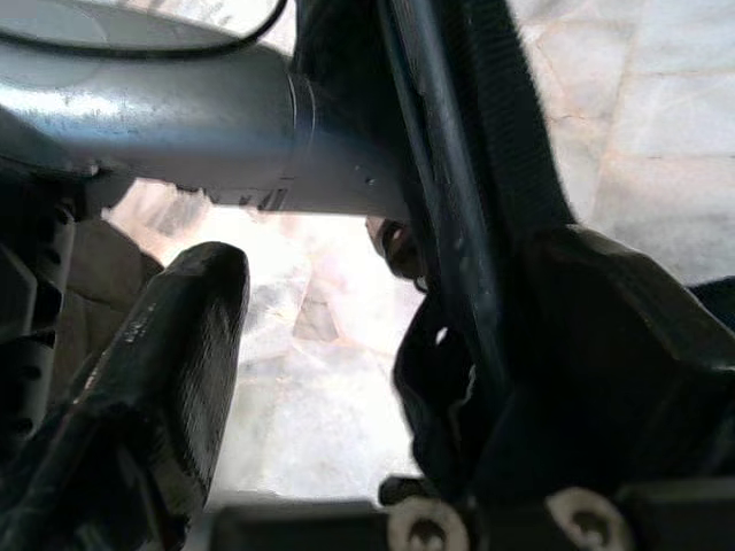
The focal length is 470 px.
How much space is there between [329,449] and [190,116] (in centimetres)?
74.2

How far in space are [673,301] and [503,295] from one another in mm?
32

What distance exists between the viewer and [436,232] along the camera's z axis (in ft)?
0.37

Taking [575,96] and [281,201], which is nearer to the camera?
[281,201]

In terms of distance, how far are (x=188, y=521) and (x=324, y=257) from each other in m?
0.89

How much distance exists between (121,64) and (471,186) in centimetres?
17.9

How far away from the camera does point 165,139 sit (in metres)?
0.21

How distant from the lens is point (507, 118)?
0.319ft

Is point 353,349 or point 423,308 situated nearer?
point 423,308

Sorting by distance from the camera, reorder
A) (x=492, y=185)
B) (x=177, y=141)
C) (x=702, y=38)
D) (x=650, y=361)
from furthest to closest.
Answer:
(x=702, y=38) > (x=177, y=141) > (x=492, y=185) > (x=650, y=361)

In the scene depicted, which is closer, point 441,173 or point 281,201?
point 441,173

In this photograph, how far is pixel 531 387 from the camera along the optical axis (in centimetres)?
8.5

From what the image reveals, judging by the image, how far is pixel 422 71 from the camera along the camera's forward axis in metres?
0.10

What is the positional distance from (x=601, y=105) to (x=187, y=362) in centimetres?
94.0

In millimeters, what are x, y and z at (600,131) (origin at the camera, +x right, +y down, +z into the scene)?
(412, -246, 819)

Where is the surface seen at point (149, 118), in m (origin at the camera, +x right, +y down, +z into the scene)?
(-0.096, -0.067, 0.203)

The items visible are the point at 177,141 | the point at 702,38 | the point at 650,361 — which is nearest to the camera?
the point at 650,361

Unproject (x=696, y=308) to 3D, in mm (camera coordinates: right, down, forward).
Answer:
(46, 5, 64)

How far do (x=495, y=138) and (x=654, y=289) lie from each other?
1.79 inches

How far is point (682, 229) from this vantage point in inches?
28.28

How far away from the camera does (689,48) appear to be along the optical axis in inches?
31.92

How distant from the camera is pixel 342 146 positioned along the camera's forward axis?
234mm

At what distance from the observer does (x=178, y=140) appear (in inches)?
8.33
